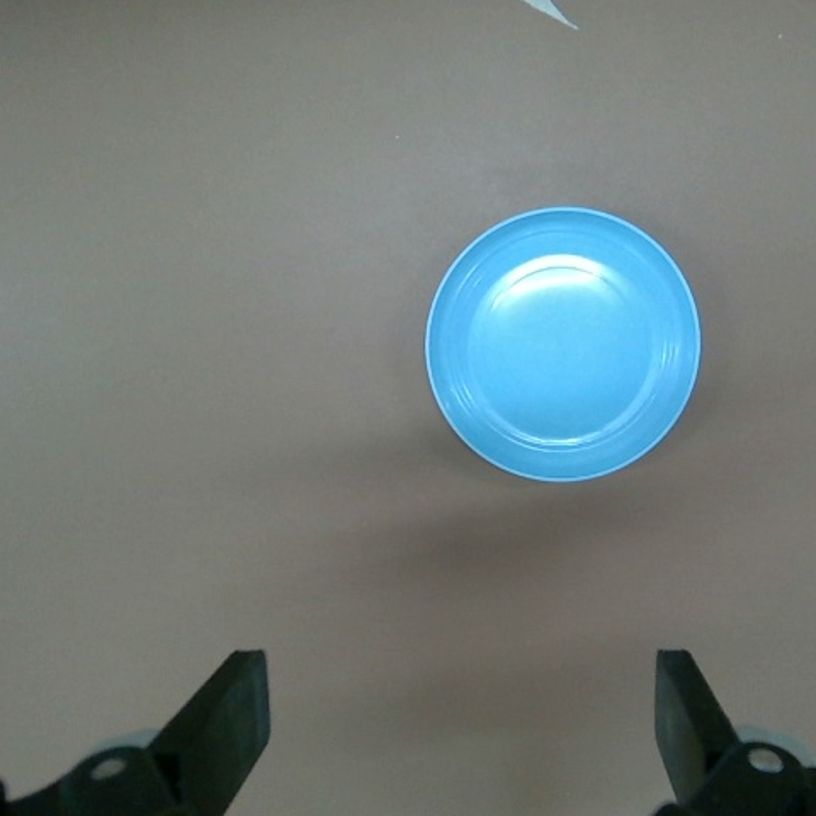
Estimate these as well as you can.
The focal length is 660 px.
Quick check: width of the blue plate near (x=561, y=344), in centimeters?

20

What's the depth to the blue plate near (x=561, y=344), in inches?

19

